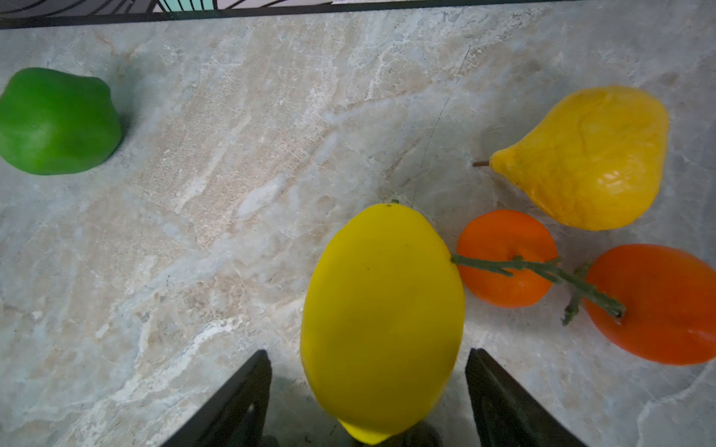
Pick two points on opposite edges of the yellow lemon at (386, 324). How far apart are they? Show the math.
Actual size ~ 6.0 cm
Endpoints: (305, 302), (460, 345)
Size in the image = sqrt((460 - 305)**2 + (345 - 302)**2) = 161 px
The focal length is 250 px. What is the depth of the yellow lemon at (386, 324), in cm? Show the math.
Depth = focal length * actual size / size in the image = 250 * 6.0 / 161 = 9.3 cm
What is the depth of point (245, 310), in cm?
15.3
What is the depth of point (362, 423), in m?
0.084
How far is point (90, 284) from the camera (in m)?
0.170
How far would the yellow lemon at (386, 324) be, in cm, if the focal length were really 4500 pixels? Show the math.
Depth = focal length * actual size / size in the image = 4500 * 6.0 / 161 = 167.7 cm
